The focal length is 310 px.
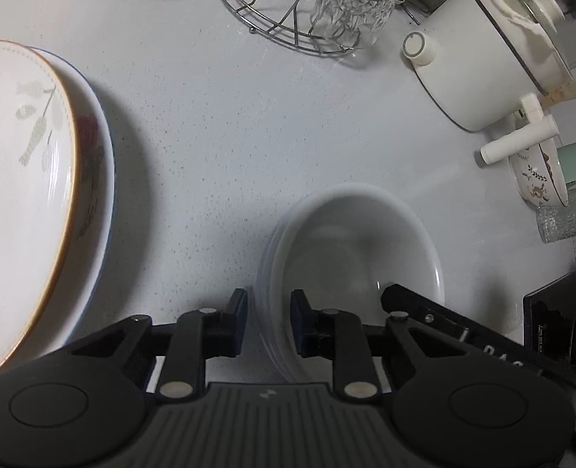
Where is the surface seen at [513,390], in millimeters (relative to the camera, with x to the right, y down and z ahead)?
(53, 36, 52)

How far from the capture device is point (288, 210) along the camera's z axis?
20.4 centimetres

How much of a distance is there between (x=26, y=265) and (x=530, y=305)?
1.772ft

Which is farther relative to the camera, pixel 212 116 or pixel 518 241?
pixel 518 241

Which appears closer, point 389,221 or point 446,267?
point 389,221

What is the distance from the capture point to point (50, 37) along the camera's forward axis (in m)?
0.15

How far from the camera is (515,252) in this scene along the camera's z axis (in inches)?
14.16

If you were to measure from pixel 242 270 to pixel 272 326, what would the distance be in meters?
0.06

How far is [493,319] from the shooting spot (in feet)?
0.98

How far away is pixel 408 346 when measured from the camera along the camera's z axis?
81 mm

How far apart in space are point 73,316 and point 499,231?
0.44 meters

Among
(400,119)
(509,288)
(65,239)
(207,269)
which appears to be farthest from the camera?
(509,288)

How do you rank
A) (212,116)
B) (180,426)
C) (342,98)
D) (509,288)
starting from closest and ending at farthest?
(180,426)
(212,116)
(342,98)
(509,288)

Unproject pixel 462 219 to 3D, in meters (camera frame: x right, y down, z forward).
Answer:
(0.187, -0.014, 0.299)

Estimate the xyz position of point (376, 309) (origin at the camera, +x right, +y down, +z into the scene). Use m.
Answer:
(0.059, 0.049, 0.197)

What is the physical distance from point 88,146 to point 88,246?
4.8 centimetres

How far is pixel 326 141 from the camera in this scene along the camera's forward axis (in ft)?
0.76

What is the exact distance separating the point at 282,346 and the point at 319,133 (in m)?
0.16

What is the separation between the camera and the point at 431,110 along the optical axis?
322mm

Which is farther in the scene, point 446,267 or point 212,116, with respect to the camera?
point 446,267

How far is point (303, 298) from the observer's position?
0.14 meters

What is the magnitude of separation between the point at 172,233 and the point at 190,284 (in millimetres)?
30

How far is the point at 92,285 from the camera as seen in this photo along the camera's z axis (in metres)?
0.11
